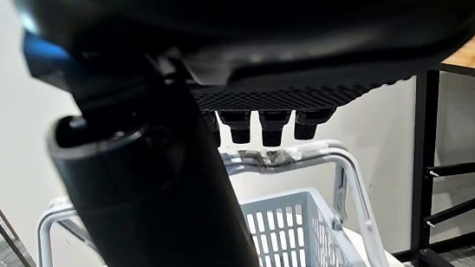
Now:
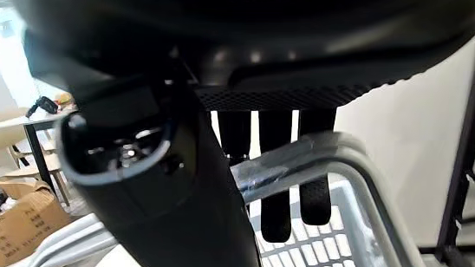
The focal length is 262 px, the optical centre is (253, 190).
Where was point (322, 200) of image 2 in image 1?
moved
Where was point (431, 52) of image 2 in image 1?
on the gripper
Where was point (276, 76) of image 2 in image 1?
on the gripper
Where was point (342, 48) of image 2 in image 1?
on the gripper
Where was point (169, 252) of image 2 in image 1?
on the gripper
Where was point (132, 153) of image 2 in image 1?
moved
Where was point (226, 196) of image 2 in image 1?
on the gripper
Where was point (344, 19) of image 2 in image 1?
on the gripper
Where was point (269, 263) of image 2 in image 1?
out of view
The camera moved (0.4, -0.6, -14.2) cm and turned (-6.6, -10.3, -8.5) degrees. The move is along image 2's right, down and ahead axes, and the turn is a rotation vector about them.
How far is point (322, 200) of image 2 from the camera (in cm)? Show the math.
In image 1: it moved, so can't triangulate
Depth ≈ 12.2 cm
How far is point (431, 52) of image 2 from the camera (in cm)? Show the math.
In image 1: it moves with the camera, so can't triangulate
Depth ≈ 5.3 cm
